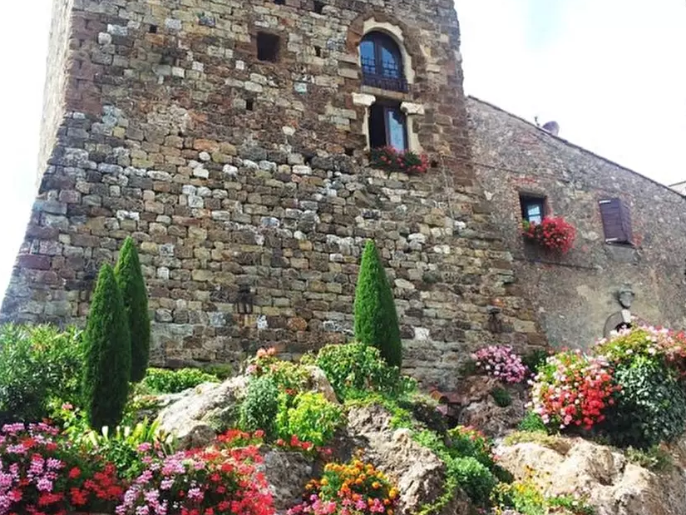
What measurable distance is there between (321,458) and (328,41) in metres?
9.71

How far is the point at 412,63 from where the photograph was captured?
16968mm

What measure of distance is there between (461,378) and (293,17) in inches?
313

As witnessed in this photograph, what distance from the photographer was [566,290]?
19.1 m

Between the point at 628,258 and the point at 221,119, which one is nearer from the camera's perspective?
the point at 221,119

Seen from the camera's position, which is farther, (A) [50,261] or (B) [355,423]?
(A) [50,261]

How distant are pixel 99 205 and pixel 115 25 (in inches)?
144

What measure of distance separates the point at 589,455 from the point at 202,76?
941cm

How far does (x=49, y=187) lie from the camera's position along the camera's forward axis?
12.8 metres

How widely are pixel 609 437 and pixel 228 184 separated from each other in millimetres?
7622

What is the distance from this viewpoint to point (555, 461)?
1117 centimetres

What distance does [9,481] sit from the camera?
6.56m

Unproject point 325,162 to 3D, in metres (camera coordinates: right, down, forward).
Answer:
(-0.34, -1.83, 15.27)

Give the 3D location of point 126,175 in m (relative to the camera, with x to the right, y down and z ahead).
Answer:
(-3.70, -1.39, 13.45)

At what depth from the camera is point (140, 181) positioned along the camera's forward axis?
1352 centimetres

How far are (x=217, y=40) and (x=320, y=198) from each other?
3658mm

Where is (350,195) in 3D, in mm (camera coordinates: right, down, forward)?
(144, -1202, 15216)

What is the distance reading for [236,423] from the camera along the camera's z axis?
9472mm

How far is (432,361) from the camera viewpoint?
47.3 ft

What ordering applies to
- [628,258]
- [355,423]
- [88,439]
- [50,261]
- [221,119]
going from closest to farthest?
[88,439], [355,423], [50,261], [221,119], [628,258]

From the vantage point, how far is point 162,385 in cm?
1160

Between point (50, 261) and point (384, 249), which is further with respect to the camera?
point (384, 249)

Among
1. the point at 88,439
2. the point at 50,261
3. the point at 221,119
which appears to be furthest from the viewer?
the point at 221,119
